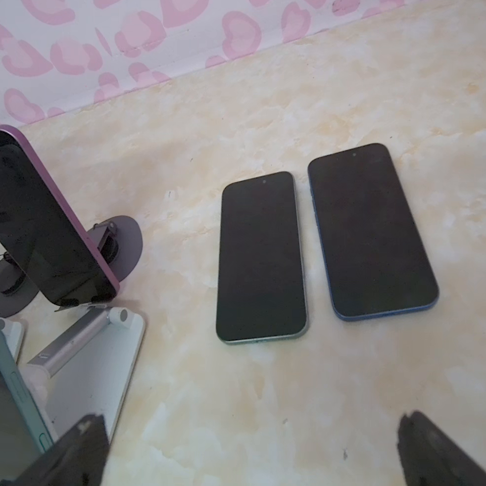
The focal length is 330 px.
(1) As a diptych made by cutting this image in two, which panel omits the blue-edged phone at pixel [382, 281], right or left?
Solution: Left
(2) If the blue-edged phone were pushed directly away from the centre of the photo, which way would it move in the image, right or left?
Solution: Right
